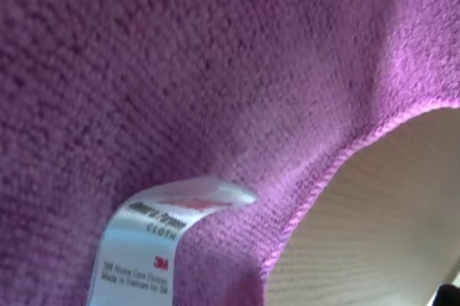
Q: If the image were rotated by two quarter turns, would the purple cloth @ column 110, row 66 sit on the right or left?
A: right
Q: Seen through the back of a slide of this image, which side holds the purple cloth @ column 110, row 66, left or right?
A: right
